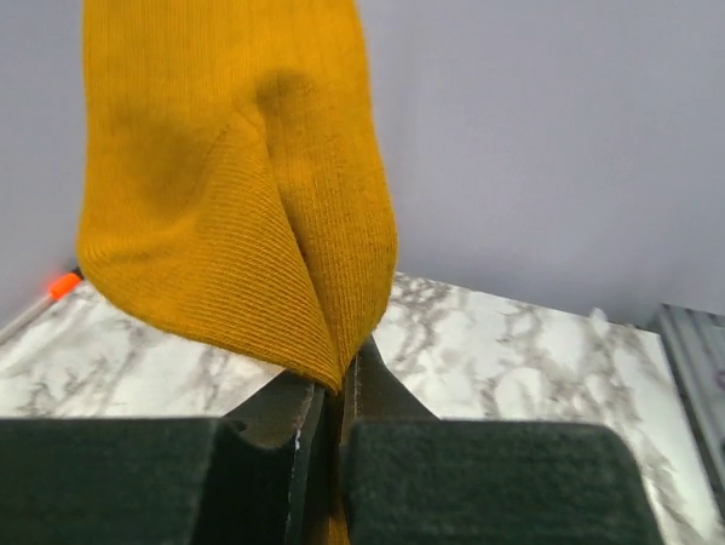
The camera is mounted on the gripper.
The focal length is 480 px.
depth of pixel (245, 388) About 0.474 m
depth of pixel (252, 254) About 0.097 m
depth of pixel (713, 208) About 0.549 m
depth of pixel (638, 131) About 0.520 m
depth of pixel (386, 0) About 0.509 m
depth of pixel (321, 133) About 0.106 m
